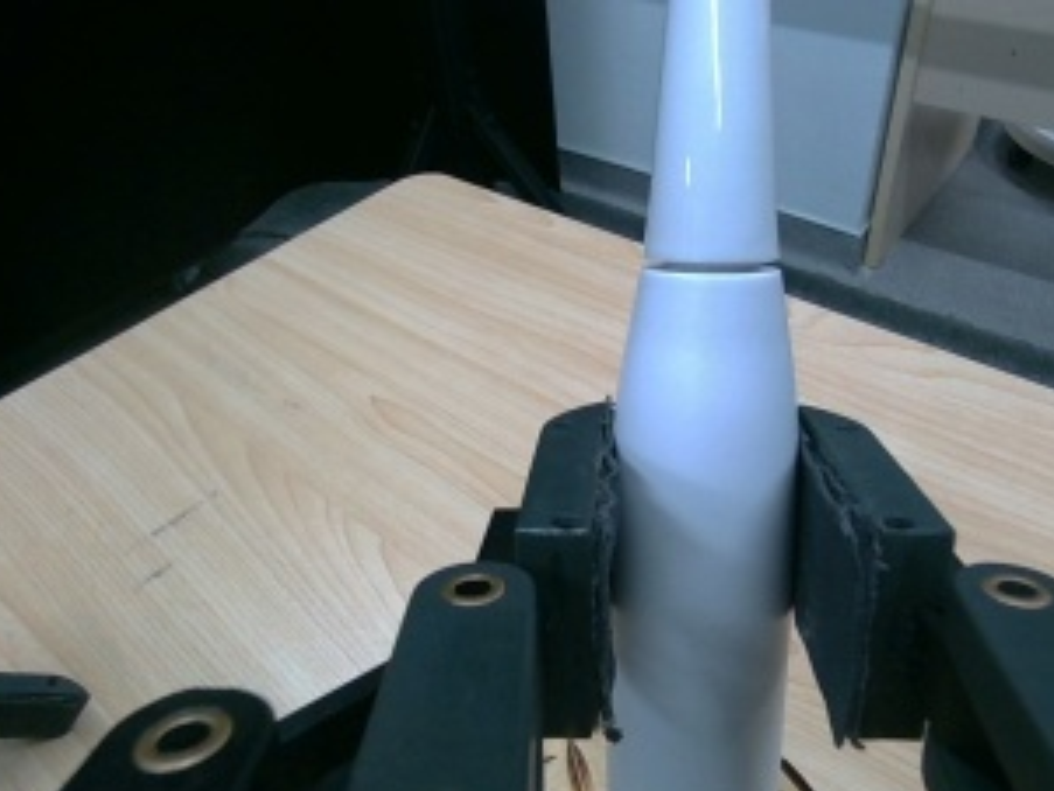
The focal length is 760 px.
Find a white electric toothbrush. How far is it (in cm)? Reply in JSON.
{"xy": [709, 404], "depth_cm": 8.6}
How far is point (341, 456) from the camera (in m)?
0.342
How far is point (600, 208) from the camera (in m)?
1.694
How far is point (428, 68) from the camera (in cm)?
131.8
